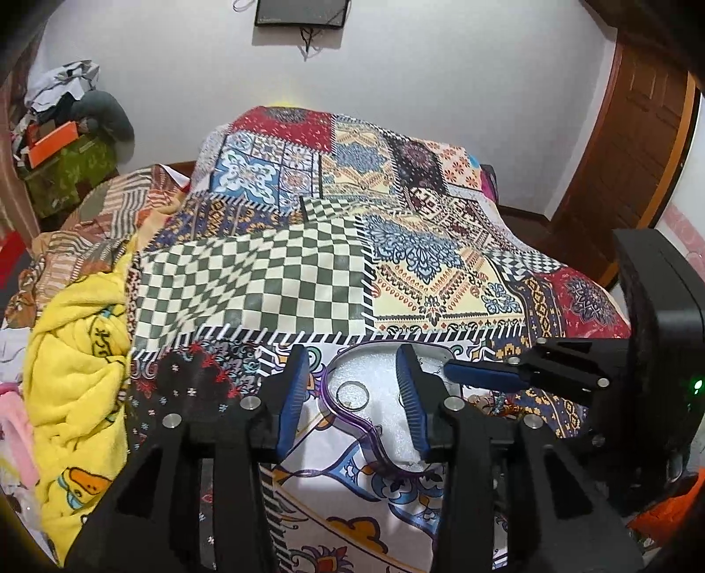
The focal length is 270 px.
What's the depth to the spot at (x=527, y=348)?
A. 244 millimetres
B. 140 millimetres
A
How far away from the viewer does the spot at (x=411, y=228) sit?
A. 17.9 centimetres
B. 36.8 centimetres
B
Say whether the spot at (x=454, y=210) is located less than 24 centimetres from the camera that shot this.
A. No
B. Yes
A
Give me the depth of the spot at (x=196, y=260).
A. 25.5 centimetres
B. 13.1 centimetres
A
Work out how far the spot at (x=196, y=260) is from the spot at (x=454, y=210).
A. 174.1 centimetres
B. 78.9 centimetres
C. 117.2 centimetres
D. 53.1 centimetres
D
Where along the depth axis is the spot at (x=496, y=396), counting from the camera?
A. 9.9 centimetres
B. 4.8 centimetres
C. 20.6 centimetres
C
